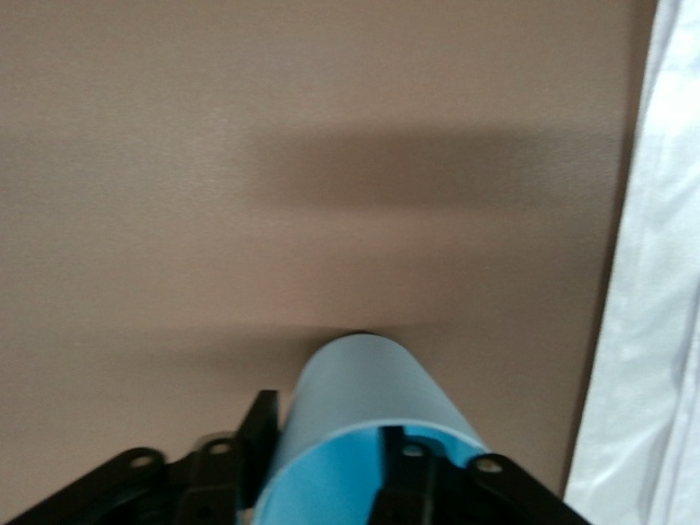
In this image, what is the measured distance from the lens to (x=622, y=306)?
0.192m

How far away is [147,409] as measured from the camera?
200 millimetres

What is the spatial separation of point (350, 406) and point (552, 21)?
6.48 inches

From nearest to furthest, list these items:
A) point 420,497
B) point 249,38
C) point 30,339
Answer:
1. point 420,497
2. point 249,38
3. point 30,339

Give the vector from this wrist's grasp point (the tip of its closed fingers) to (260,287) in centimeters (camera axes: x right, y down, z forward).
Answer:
(-3.1, -5.3, 2.3)

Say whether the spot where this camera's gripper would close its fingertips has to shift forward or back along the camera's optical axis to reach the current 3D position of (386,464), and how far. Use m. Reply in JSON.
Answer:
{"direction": "back", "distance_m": 0.051}

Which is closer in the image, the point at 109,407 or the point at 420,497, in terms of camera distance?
the point at 420,497

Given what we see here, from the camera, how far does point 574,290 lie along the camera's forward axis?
0.191 m

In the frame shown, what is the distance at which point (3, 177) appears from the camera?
0.175 meters

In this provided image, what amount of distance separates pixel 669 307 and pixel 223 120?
0.213m

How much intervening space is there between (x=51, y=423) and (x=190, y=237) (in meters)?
0.116

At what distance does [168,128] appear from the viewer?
0.172 meters

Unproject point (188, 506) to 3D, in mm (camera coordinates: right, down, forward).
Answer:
(-34, 49, 86)

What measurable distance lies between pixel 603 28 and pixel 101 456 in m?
0.293

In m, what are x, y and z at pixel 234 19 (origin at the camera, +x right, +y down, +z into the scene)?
(-0.046, -0.096, 0.163)

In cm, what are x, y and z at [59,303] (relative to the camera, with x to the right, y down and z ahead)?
(-13.1, 1.6, 18.7)

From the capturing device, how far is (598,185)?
0.181m

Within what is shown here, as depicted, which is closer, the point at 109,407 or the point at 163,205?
the point at 163,205

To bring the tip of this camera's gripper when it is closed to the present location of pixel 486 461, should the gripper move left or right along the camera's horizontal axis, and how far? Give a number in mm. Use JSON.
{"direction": "right", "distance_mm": 45}

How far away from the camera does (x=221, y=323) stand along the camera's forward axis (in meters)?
0.191

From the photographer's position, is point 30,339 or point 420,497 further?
point 30,339

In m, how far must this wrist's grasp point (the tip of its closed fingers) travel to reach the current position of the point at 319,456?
0.027

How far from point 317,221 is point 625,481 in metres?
0.202

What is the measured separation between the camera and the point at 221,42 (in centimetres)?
16.5

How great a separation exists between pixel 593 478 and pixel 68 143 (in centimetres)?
28.8

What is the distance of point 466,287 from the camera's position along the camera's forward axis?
189 millimetres

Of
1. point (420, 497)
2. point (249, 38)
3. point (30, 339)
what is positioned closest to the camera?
point (420, 497)
